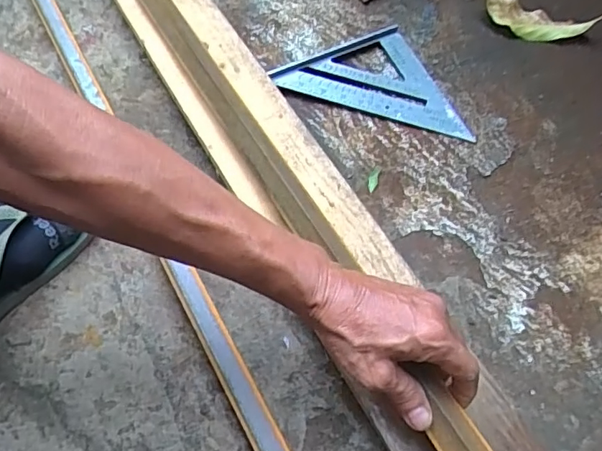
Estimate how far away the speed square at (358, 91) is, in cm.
61.0
